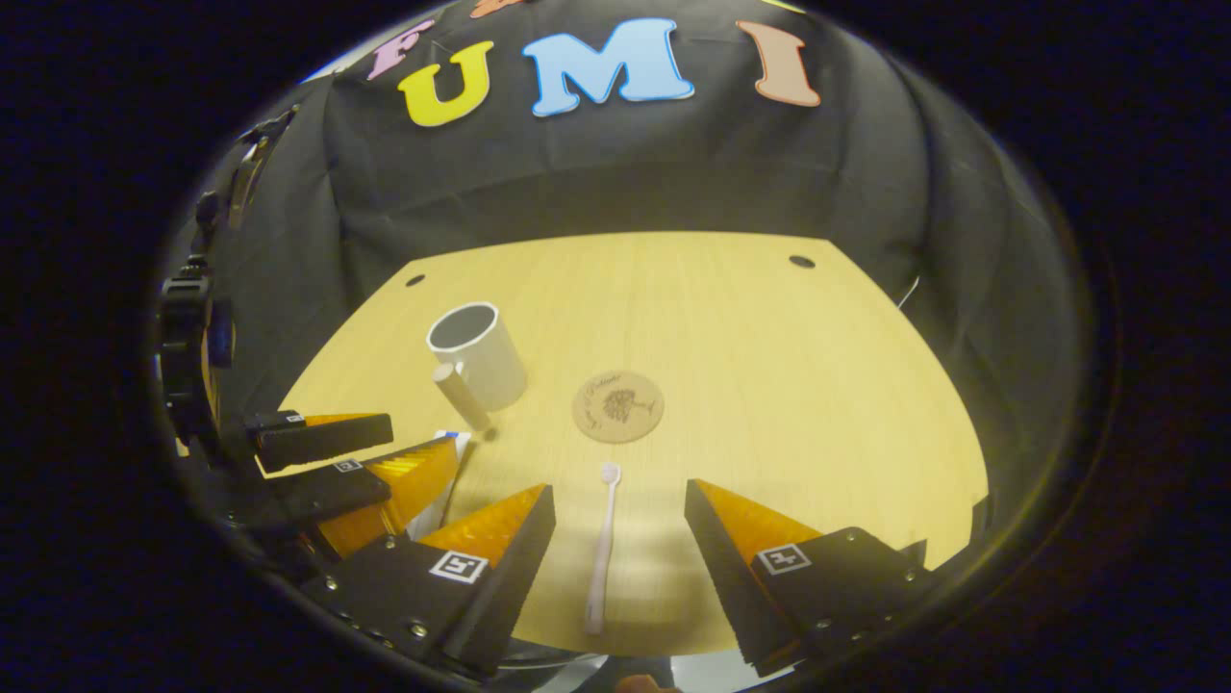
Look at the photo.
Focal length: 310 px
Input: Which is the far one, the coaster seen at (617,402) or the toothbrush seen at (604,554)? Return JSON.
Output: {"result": "coaster"}
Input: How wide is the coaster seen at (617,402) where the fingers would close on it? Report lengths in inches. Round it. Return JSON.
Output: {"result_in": 3}
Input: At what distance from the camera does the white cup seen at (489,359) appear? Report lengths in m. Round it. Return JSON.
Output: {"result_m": 0.24}
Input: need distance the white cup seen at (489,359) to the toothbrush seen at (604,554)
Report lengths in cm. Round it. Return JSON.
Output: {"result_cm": 19}
